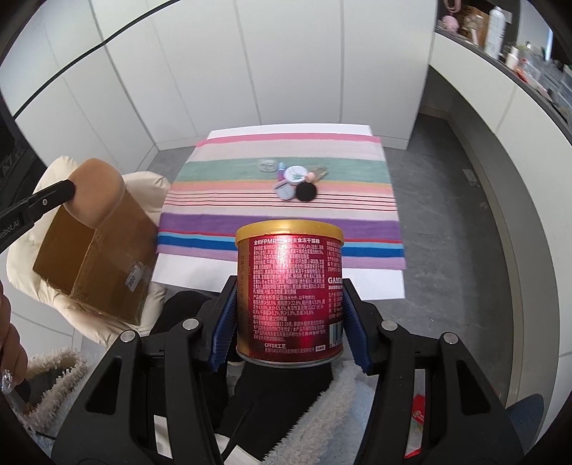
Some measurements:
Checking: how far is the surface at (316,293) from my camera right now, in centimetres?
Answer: around 8.7 cm
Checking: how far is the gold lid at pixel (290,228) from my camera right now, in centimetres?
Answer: around 9.3 cm
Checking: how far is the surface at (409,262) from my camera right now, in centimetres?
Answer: around 85.1 cm
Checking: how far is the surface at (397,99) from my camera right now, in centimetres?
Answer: around 92.9 cm
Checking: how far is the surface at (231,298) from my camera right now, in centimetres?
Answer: around 9.6 cm
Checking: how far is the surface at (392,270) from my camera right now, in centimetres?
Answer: around 39.7 cm
